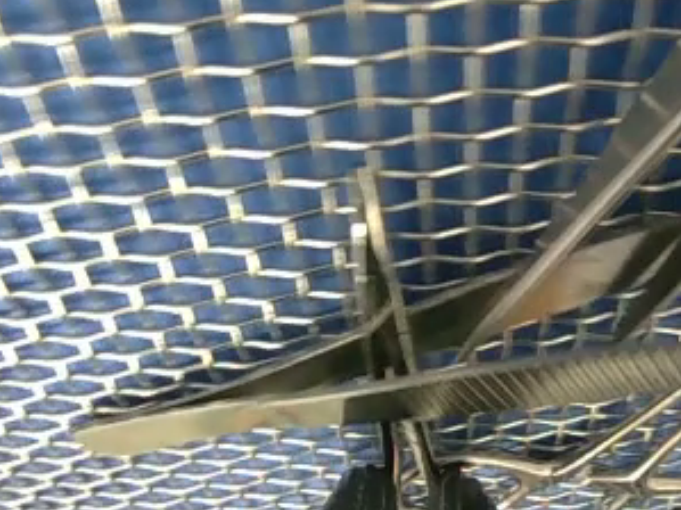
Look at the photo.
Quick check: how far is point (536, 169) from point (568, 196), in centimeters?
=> ~0.5 cm
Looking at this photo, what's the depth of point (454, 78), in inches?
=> Its depth is about 3.5 in.
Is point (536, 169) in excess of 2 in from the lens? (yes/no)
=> Yes.
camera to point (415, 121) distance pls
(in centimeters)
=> Roughly 9.4 cm.
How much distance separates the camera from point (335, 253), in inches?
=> Close to 4.4 in.
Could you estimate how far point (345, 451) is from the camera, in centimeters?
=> Depth: 15.1 cm.
